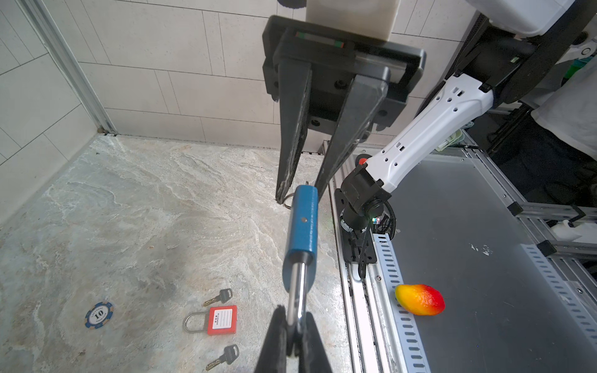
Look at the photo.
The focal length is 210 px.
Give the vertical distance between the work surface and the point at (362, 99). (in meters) ~0.369 meters
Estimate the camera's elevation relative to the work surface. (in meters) ~0.424 meters
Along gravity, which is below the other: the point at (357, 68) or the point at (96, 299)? the point at (96, 299)
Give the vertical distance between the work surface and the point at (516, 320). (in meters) ~0.000 meters
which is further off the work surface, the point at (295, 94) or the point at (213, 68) the point at (295, 94)
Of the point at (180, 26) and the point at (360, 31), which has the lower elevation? the point at (180, 26)
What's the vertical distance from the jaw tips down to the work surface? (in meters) ~0.319 meters
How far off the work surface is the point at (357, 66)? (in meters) ~0.379 meters
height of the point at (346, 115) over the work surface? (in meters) ~0.361 meters
